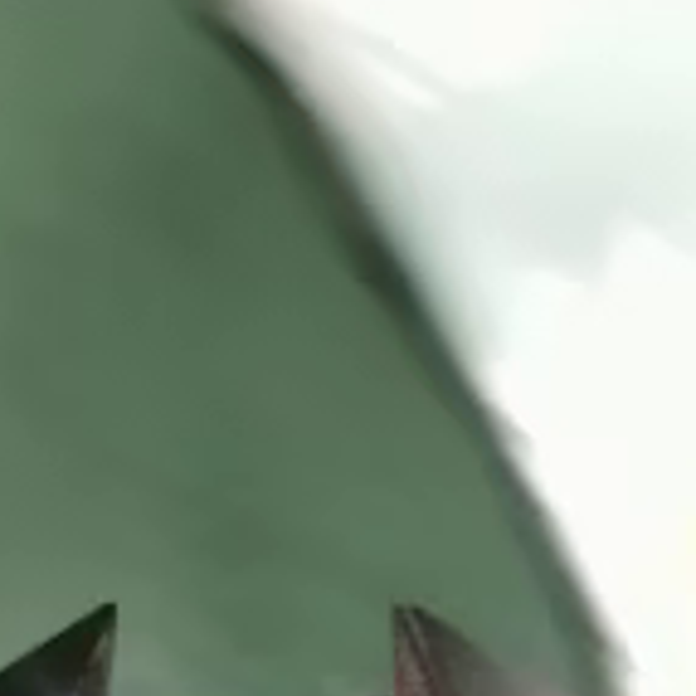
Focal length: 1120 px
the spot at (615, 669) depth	249 mm.
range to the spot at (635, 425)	222 mm.
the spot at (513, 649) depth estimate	265 mm.
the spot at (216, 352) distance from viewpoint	283 mm.
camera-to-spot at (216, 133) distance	255 mm.
